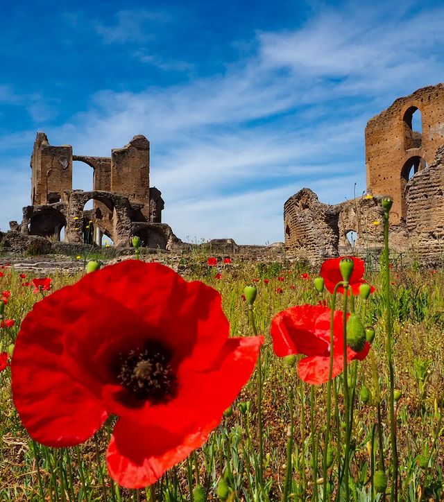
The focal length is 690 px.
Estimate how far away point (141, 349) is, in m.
0.360
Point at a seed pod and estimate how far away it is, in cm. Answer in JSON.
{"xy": [355, 333], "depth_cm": 36.6}
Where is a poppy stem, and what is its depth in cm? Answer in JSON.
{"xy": [390, 360], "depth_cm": 36.6}
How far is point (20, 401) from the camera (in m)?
0.356
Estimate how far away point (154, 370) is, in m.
0.359
